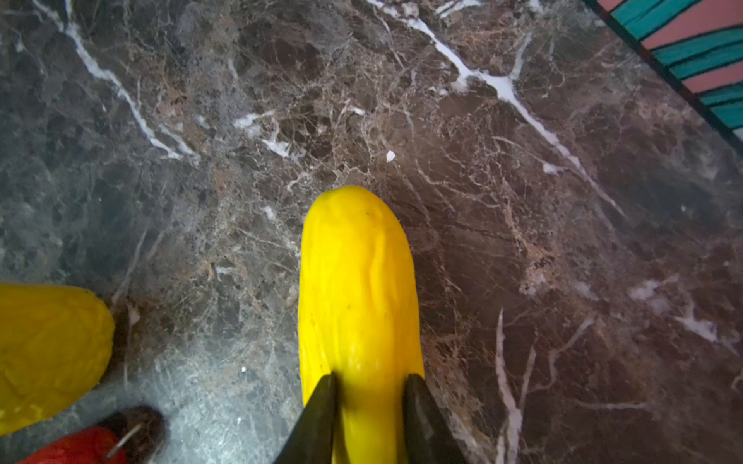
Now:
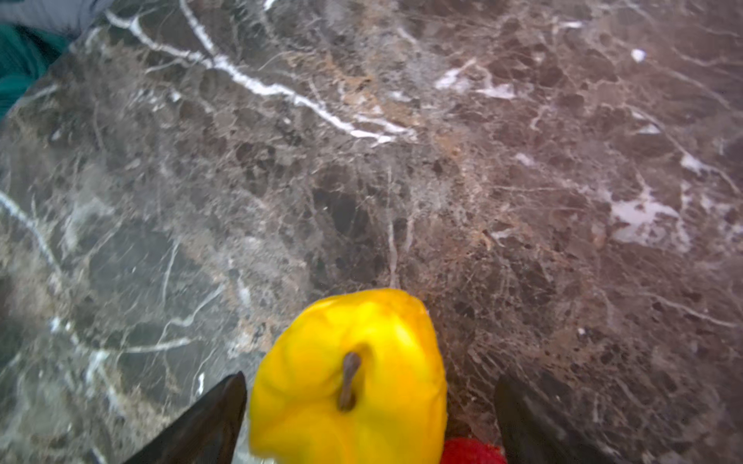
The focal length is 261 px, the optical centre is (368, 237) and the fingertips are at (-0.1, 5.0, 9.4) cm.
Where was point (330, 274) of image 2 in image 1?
[78, 260]
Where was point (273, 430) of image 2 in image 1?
out of view
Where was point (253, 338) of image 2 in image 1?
out of view
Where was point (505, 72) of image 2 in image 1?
[291, 132]
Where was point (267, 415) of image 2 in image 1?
out of view
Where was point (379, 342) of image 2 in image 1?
out of view
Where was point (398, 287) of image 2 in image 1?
[125, 289]
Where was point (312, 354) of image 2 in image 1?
out of view
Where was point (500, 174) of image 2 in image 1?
[246, 218]
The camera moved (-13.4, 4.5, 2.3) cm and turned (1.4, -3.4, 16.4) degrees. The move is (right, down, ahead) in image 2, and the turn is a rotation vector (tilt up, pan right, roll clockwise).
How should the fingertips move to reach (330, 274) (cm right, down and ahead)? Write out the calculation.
Same point in image 1: (78, 260)
Lens distortion: small
Without the rotation = (78, 260) rotated by (-1.4, 3.4, -16.4) degrees = (127, 339)
Shift in x = 127 - 330 = -203 px
Pixels from centre = 127 - 368 = -241 px
Depth = (focal length * move right - pixels from centre * move ahead) / shift = (261 * (-13.4) - (-241) * 2.3) / (-203) = (-3497.4 - (-554.3)) / (-203) = -2943.1 / (-203) = 14.5 cm
Right of the camera: about -2.1 cm
Down from the camera: about 1.9 cm
Offset = (right, down, depth) - fingertips = (-2.1, 1.9, 14.5) - (-0.1, 5.0, 9.4) = (-2.0, -3.1, 5.1) cm
Between the fingers? no
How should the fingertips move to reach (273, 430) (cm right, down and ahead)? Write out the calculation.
Same point in image 1: out of view, so can't triangulate
Depth: about 7.6 cm
Right of the camera: about -2.8 cm
Down from the camera: about 5.3 cm
Offset = (right, down, depth) - fingertips = (-2.8, 5.3, 7.6) - (-0.1, 5.0, 9.4) = (-2.7, 0.3, -1.8) cm
Between the fingers? maybe
